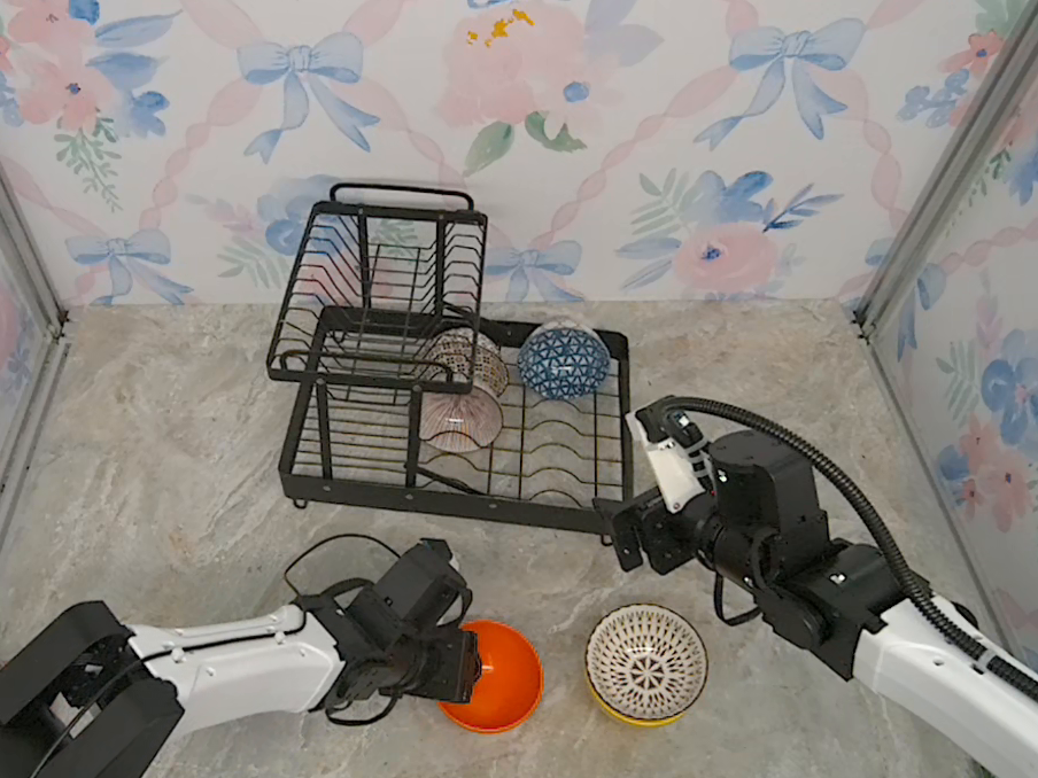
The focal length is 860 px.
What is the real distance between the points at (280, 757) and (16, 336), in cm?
69.9
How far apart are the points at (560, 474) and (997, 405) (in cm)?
51.7
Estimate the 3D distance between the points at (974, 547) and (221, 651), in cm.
96.7
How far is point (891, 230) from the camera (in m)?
1.158
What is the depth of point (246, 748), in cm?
85.2
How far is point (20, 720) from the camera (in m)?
0.471
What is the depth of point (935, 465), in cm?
113.0
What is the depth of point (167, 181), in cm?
109.8
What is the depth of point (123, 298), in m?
1.249
